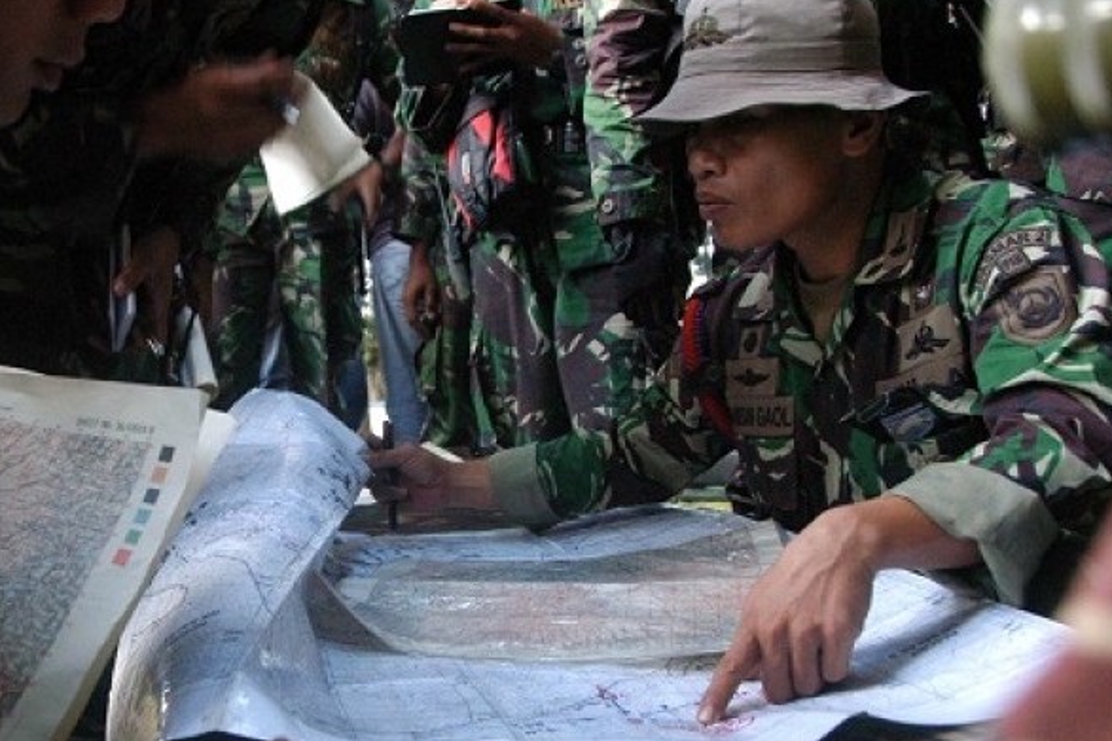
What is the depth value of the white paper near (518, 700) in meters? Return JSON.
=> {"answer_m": 1.97}
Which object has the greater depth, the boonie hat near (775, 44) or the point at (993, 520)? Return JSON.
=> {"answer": "boonie hat near (775, 44)"}
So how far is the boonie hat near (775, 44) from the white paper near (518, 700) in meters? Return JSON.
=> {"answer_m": 0.96}
